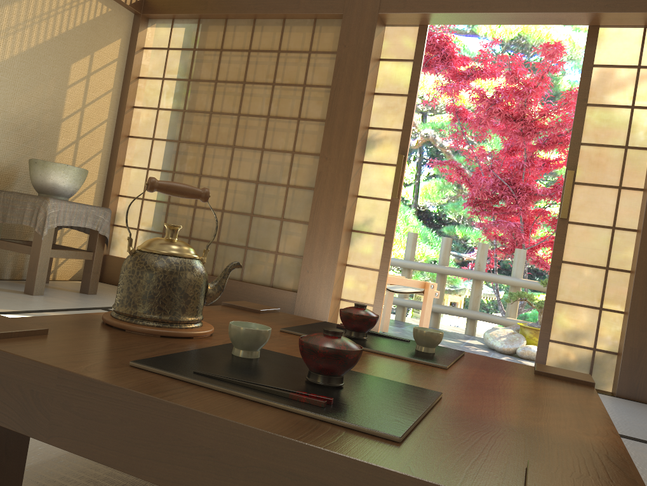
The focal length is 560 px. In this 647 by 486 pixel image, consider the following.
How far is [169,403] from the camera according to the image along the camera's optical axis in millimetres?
670

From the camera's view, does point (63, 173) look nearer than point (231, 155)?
Yes

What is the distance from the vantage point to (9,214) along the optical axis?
3.44m

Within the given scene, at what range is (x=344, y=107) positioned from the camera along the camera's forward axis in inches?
154

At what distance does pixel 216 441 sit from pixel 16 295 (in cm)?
312

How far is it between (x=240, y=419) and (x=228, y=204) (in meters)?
3.75

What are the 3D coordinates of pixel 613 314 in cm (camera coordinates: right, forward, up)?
(176, 341, -43)

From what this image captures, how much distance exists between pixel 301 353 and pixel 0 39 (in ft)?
12.3

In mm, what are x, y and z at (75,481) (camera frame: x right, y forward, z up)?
(-506, 1146, -486)

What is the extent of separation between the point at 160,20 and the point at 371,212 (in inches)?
96.1

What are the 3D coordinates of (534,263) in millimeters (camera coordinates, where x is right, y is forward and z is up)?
(2522, 6738, -243)

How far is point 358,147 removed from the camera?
3.91 metres

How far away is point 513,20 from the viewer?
3.66 m

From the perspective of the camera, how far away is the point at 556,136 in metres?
6.27

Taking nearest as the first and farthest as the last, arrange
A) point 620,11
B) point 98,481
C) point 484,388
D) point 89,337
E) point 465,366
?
point 89,337, point 484,388, point 98,481, point 465,366, point 620,11

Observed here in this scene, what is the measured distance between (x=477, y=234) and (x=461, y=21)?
6.28 m

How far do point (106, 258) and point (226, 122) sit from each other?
4.94 ft

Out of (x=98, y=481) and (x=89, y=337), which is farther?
(x=98, y=481)

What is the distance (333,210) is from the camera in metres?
3.89

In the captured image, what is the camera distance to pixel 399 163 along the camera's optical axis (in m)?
3.90

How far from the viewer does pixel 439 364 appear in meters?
1.20

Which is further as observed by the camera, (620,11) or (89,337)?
(620,11)

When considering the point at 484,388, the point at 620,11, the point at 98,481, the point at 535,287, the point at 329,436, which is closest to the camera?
the point at 329,436
